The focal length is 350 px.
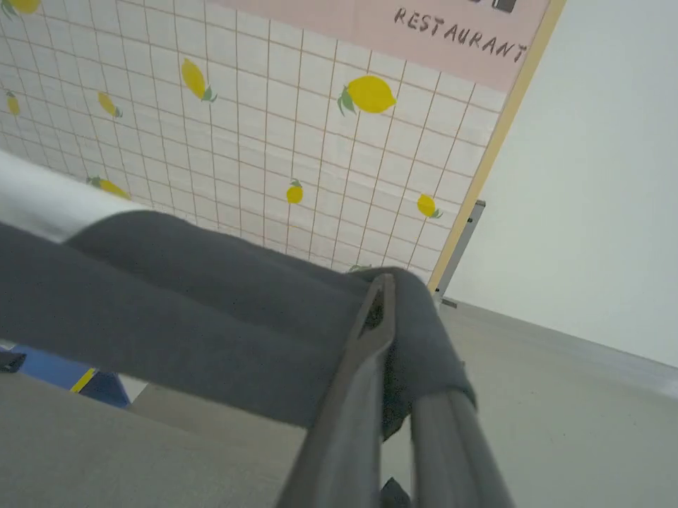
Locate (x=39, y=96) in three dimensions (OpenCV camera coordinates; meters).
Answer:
(-0.532, -0.282, 0.663)

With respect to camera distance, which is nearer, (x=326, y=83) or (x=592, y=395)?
(x=326, y=83)

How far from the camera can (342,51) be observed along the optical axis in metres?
0.483

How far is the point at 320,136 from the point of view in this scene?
1.840ft

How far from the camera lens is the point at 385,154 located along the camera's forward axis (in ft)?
1.797

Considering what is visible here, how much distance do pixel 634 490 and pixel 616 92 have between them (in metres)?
0.817

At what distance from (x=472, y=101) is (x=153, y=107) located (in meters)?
0.517

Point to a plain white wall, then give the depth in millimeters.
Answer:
[637,176], 602 millimeters

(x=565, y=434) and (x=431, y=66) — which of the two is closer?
(x=431, y=66)

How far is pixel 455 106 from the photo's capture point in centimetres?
47.9

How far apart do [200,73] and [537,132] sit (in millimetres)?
590

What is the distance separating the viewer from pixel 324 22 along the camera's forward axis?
1.543 feet

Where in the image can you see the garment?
[163,303]

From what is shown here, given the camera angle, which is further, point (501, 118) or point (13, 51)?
point (13, 51)

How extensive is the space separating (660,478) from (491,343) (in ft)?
1.534

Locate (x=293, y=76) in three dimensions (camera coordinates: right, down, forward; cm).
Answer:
(-6.6, -26.2, 52.1)

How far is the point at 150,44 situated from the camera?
554 mm

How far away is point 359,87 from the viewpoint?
1.652 ft

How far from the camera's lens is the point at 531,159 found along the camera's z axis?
0.643m
